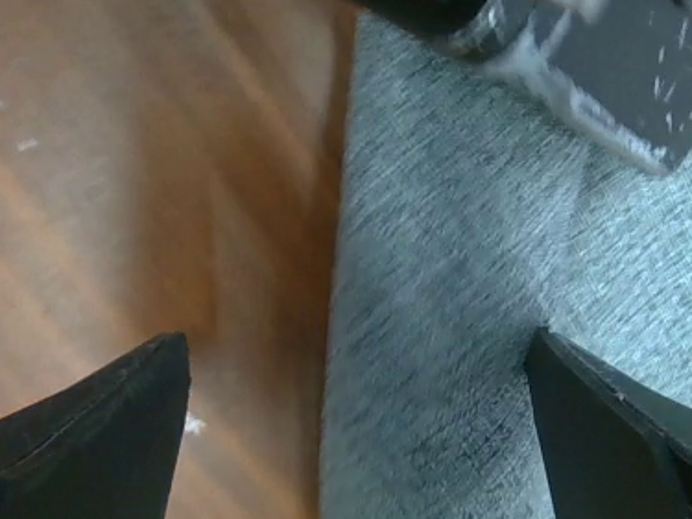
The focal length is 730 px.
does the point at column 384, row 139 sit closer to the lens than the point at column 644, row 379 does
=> Yes.
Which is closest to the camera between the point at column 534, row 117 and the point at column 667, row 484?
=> The point at column 667, row 484.
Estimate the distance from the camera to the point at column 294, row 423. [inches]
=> 7.1 inches.
